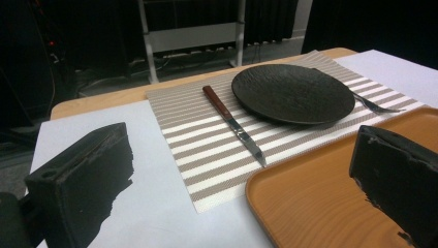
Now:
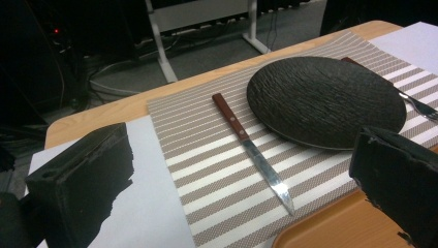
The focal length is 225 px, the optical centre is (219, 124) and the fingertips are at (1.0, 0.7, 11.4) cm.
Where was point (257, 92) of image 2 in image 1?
[241, 86]
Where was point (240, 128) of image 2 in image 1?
[226, 110]
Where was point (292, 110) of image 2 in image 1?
[269, 99]
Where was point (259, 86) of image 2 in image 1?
[242, 82]
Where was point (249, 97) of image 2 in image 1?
[234, 89]
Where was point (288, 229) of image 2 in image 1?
[259, 173]
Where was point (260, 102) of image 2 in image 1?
[243, 93]
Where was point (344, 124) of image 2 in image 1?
[308, 110]
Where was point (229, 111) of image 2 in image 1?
[217, 98]
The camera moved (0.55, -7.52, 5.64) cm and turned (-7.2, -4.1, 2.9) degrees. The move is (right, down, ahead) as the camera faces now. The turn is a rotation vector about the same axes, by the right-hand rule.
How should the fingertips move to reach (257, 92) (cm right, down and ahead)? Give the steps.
Match in image 1: (241, 86)
Lens distortion: small
Without the rotation = (241, 86) rotated by (7.2, 4.1, -2.9) degrees = (256, 54)
Parallax in y = 54 - 92 = -38 px
Pixels from centre = 54 - 124 = -70 px
Depth = (focal length * move down - pixels from centre * move ahead) / parallax = (225 * (-7.52) - (-70) * 5.64) / (-38) = (-1692 - (-394.8)) / (-38) = -1297.2 / (-38) = 34.1 cm
Right of the camera = (x - centre x) * depth / focal length = (257 - 219) * 34.1 / 225 = 5.8 cm
Down from the camera = (y - centre y) * depth / focal length = (92 - 124) * 34.1 / 225 = -4.8 cm
Offset = (right, down, depth) - fingertips = (5.8, -4.8, 34.1) - (1.0, 0.7, 11.4) = (4.8, -5.5, 22.7) cm
Would closing now pinch that exact spot? no
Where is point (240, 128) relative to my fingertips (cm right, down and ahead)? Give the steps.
Match in image 1: (226, 110)
Lens distortion: small
Without the rotation = (226, 110) rotated by (7.2, 4.1, -2.9) degrees = (241, 80)
Parallax in y = 80 - 128 = -48 px
Pixels from centre = 80 - 124 = -44 px
Depth = (focal length * move down - pixels from centre * move ahead) / parallax = (225 * (-7.52) - (-44) * 5.64) / (-48) = (-1692 - (-248.16)) / (-48) = -1443.84 / (-48) = 30.1 cm
Right of the camera = (x - centre x) * depth / focal length = (240 - 219) * 30.1 / 225 = 2.8 cm
Down from the camera = (y - centre y) * depth / focal length = (128 - 124) * 30.1 / 225 = 0.5 cm
Offset = (right, down, depth) - fingertips = (2.8, 0.5, 30.1) - (1.0, 0.7, 11.4) = (1.8, -0.2, 18.7) cm
Would closing now pinch that exact spot? no
